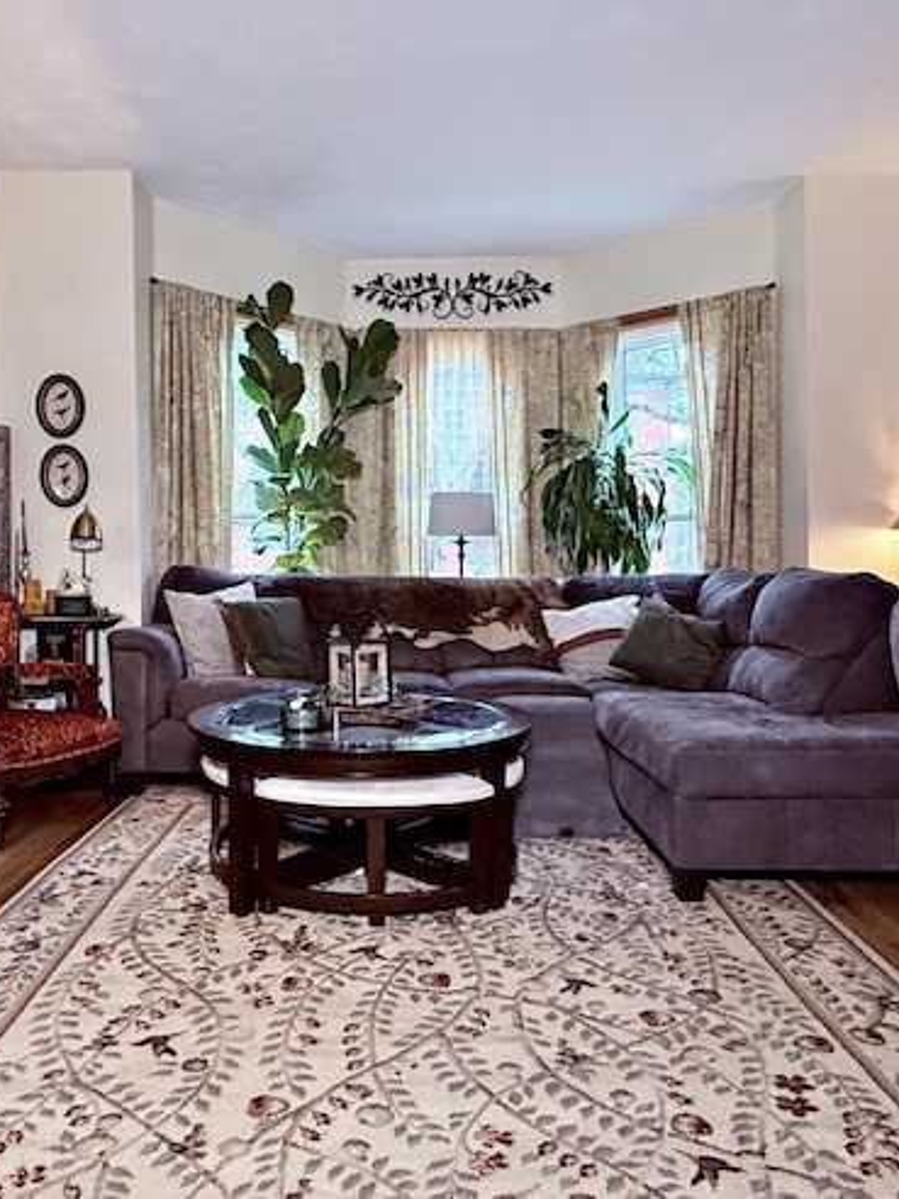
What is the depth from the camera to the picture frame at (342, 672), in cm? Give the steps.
Edges: (340, 639), (341, 705)
Actual span across the view ≈ 21.6 cm
Span in pixels = √((341 − 340)² + (705 − 639)²) = 66 px
Focal length ≈ 1010 px
Depth = focal length × actual span ÷ span in pixels = 1010 × 21.6 ÷ 66 = 330.5 cm
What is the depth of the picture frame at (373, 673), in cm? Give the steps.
Edges: (371, 639), (373, 706)
Actual span across the view ≈ 21.7 cm
Span in pixels = √((373 − 371)² + (706 − 639)²) = 67 px
Depth = focal length × actual span ÷ span in pixels = 1010 × 21.7 ÷ 67 = 327.1 cm
